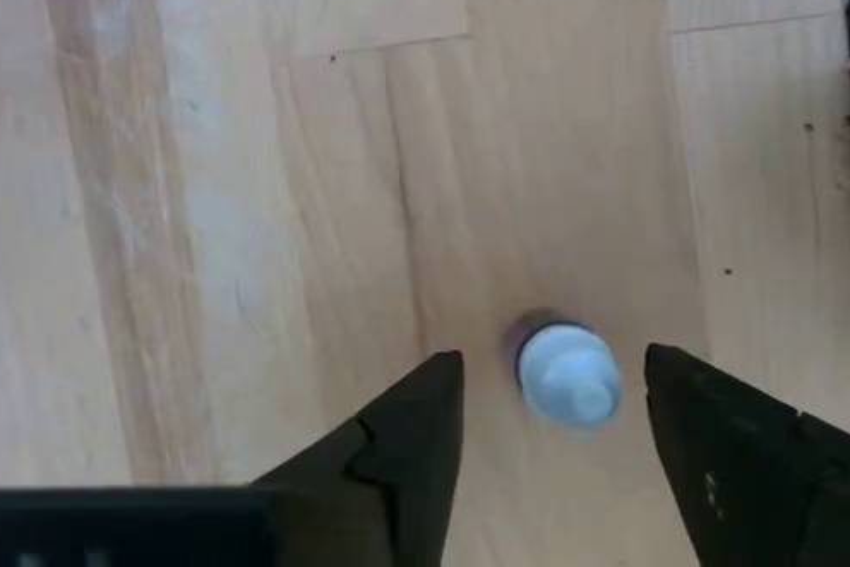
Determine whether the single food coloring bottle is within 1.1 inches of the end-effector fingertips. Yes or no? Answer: yes
